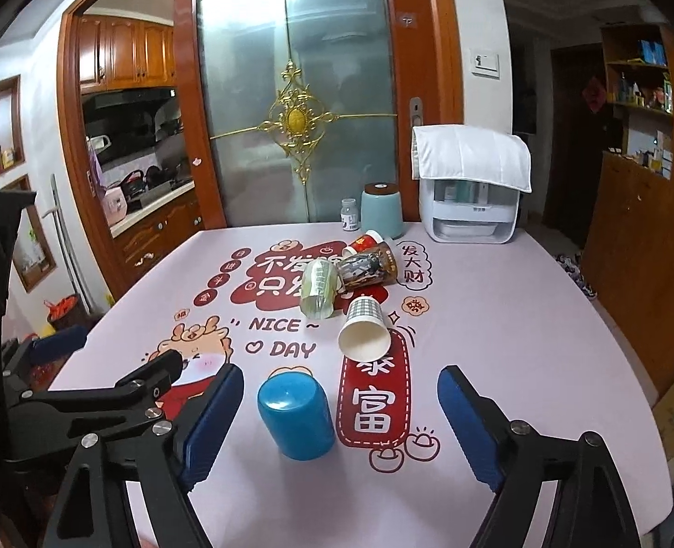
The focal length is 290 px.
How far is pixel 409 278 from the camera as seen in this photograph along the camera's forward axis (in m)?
0.58

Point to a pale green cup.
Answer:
(321,288)

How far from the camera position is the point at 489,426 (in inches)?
2.91

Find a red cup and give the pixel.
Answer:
(365, 242)

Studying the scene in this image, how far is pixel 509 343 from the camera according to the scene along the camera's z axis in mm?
392

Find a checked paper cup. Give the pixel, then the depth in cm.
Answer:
(365, 329), 38.4 cm

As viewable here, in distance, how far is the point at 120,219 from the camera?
1326 millimetres

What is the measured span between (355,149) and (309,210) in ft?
0.85

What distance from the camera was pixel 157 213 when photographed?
158.7 cm

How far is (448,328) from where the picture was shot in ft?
1.45

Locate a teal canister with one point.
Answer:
[381, 208]

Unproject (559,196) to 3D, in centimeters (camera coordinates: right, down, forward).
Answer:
(240.9, -90.7, 232.1)

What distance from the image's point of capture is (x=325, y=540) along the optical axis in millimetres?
188

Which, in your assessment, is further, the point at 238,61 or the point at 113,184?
the point at 113,184

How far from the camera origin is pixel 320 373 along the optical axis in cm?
38.6

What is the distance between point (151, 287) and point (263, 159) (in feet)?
1.71

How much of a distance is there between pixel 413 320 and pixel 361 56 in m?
0.74

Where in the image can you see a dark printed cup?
[368,266]

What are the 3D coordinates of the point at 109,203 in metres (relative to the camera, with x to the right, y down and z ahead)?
(-1.310, -0.436, 1.217)

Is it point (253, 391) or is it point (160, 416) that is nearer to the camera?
point (160, 416)

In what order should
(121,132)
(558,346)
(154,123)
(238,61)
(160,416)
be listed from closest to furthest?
(160,416), (558,346), (238,61), (121,132), (154,123)

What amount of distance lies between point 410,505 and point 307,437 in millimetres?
134
